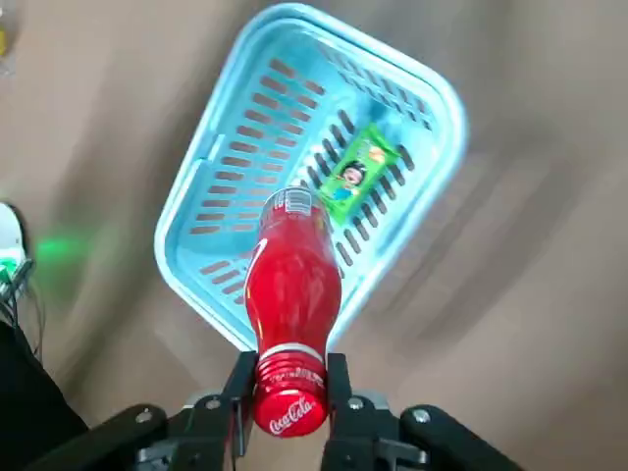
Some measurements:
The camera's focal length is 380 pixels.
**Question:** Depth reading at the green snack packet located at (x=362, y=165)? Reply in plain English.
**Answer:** Looks like 473 mm.

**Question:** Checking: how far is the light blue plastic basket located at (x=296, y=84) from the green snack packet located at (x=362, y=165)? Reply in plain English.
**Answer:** Around 123 mm.

